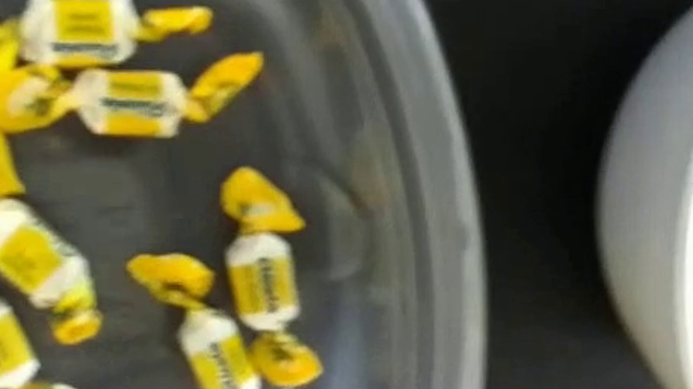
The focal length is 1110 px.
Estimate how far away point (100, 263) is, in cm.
26.8
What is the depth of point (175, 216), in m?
0.271
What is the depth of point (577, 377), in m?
0.323
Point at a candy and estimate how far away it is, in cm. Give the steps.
Pixel: (83, 29)
Edges: (18, 31), (207, 28)
Apparent size = sqrt((207 - 18)^2 + (31 - 28)^2) = 189 px
Actual size ≈ 4.2 cm
Depth = focal length * actual size / apparent size = 1110 * 4.2 / 189 = 24.7 cm
